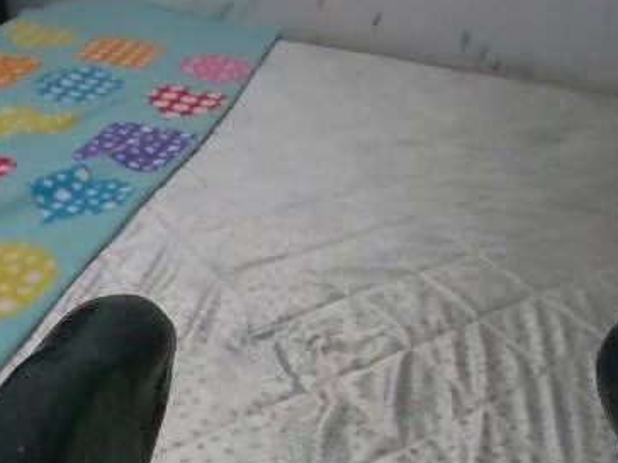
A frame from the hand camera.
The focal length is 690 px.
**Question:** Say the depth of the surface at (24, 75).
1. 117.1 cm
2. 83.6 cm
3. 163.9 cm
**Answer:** 1

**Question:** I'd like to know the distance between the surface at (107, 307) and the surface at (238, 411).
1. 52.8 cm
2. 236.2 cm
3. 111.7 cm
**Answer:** 1

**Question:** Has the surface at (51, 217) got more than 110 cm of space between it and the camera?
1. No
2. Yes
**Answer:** 1

